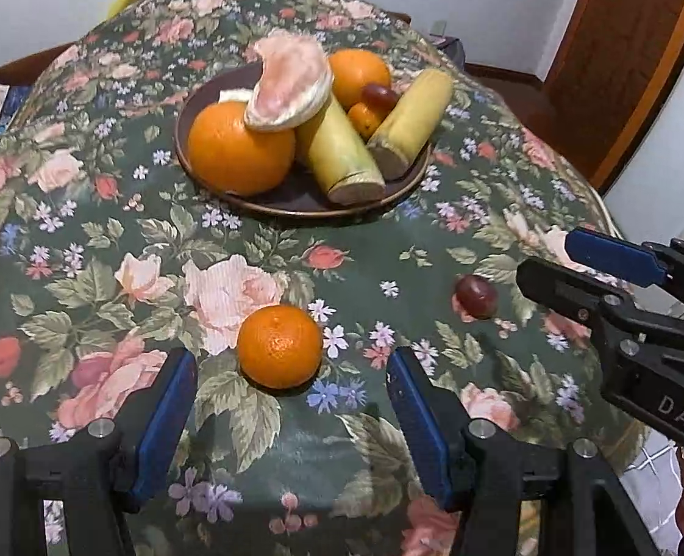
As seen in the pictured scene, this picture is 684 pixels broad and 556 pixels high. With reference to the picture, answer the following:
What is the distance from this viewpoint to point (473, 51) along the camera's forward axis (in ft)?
5.502

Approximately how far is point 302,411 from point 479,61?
2.179m

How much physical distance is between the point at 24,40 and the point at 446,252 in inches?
64.83

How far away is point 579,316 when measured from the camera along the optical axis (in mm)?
115

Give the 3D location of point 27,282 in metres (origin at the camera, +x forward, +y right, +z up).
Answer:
(0.155, -0.174, -0.005)

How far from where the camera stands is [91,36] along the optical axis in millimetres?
427

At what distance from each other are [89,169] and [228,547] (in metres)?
0.248

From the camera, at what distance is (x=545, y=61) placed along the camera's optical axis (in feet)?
5.856

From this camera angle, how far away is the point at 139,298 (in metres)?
0.175

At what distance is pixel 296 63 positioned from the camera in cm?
19.6

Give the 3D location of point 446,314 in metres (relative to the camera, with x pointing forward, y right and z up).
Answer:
(0.200, 0.057, -0.020)

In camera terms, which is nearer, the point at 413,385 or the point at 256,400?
the point at 413,385

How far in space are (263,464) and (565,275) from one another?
0.140 metres

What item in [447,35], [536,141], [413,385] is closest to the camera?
[413,385]

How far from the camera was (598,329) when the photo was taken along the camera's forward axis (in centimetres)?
10.4

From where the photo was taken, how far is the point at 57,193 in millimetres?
195

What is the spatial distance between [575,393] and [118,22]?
0.735 metres

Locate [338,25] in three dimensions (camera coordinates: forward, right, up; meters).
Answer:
(0.500, 0.006, 0.397)

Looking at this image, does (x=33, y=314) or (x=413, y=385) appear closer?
(x=413, y=385)

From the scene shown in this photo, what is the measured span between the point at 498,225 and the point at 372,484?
18.8cm

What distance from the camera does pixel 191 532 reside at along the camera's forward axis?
4.44 inches

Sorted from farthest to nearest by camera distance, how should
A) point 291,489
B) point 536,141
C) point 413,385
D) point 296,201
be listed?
point 536,141 > point 296,201 > point 291,489 > point 413,385
